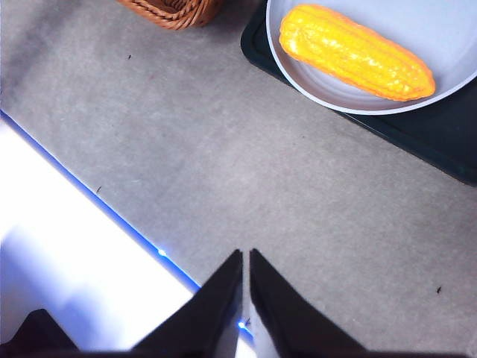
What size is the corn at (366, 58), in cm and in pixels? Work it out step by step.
True size ≈ 13.5 cm
Edge pixels: (282, 19), (433, 90)
Size in pixels = sqrt((433 - 282)^2 + (90 - 19)^2) = 167 px
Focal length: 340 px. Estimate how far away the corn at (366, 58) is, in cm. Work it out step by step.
Distance = focal length * true size / size in pixels = 340 * 13.5 / 167 = 27.5 cm
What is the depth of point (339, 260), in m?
0.291
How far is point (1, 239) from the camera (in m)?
0.417
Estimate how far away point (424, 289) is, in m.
0.267
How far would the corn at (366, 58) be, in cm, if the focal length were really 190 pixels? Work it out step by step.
Distance = focal length * true size / size in pixels = 190 * 13.5 / 167 = 15.4 cm
